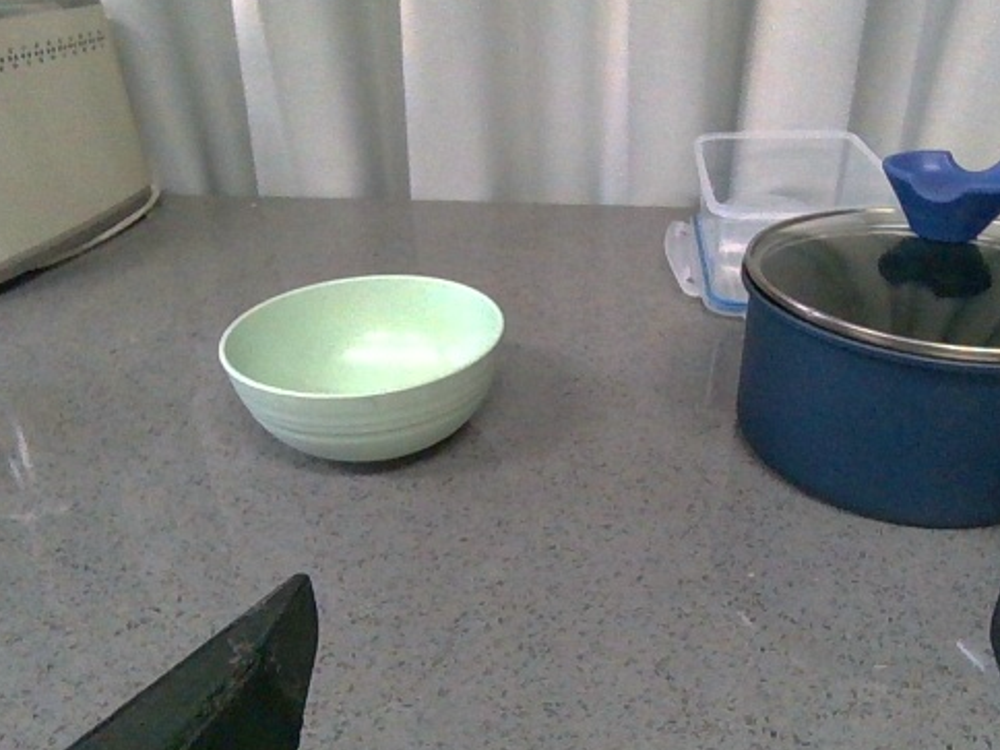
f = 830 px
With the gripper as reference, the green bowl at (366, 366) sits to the left.
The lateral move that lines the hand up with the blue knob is 0.146 m to the right.
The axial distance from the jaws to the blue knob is 0.258 m.
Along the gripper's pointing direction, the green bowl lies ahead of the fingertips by 0.327 m.
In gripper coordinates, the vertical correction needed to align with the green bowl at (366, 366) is 0.134 m down.
